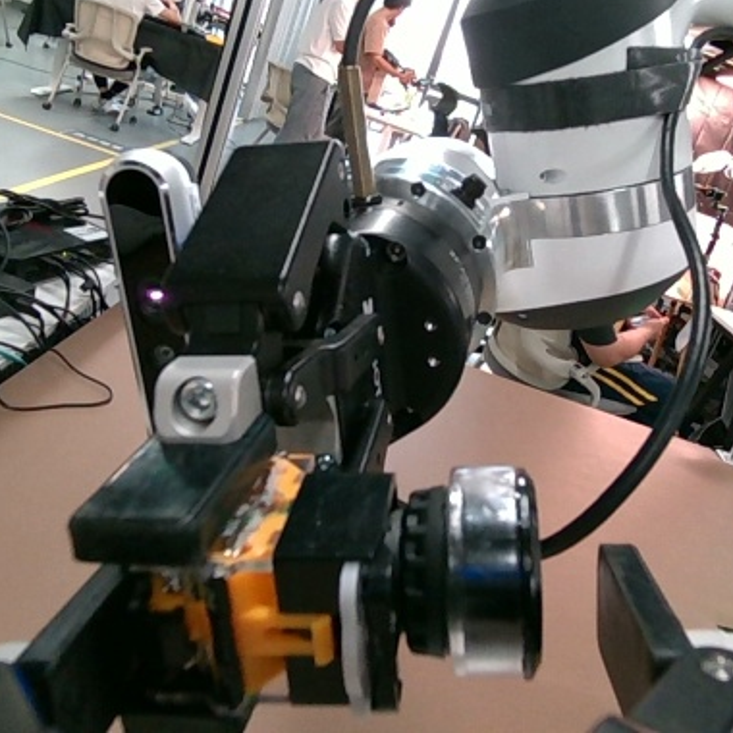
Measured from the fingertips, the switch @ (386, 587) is 0.035m away.
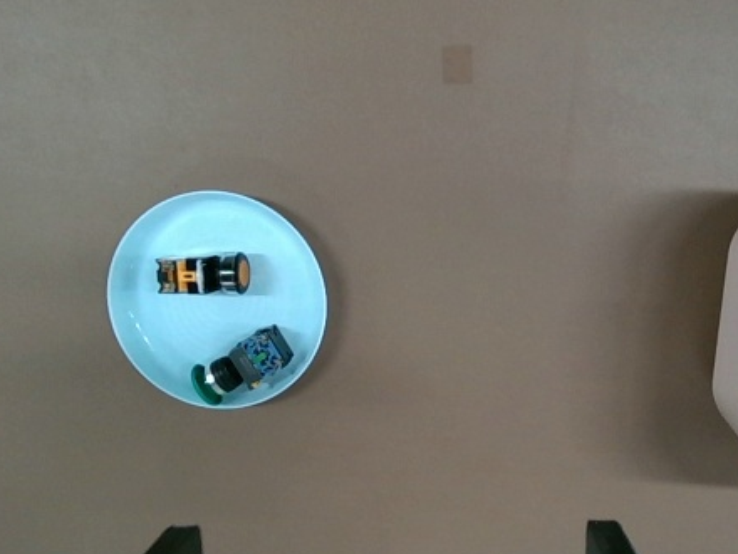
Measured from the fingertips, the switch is 0.402m away.
